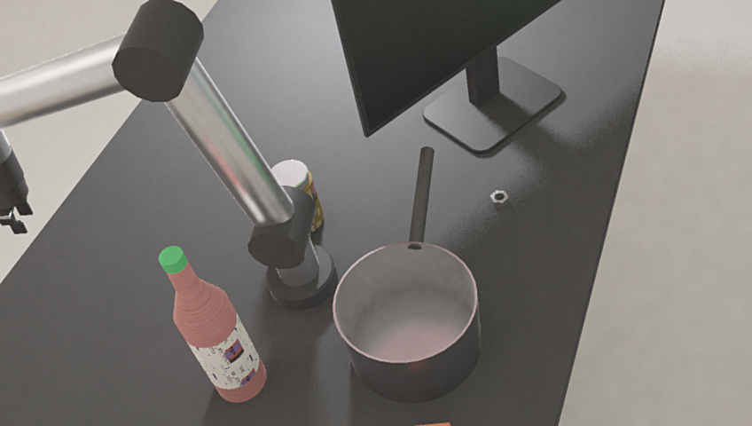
The nut seen at (499, 195) appears at a camera distance of one hundred thirty-seven centimetres.
Checking the bottle seen at (213, 331) against the monitor seen at (434, 51), the farther from the camera turns out to be the monitor.
The camera depth at the pot seen at (411, 312) is one hundred twenty-five centimetres.
Looking through the camera, point (631, 226) is about two hundred forty-six centimetres away.
When point (504, 31) and point (724, 3) are compared by camera distance, the farther is point (724, 3).
